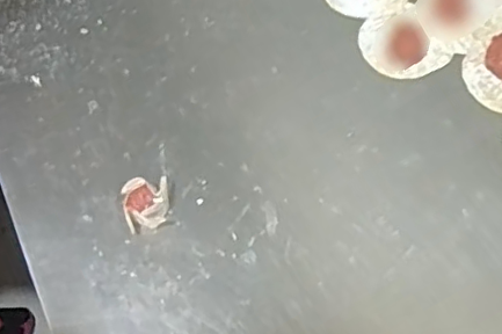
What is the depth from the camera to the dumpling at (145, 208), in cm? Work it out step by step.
Edges: (139, 177), (139, 234)
Actual size parallel to the image plane ≈ 4.7 cm
Apparent size = 234 - 177 = 57 px
Focal length ≈ 660 px
Distance from the camera = focal length × actual size / apparent size = 660 × 4.7 / 57 = 54.4 cm
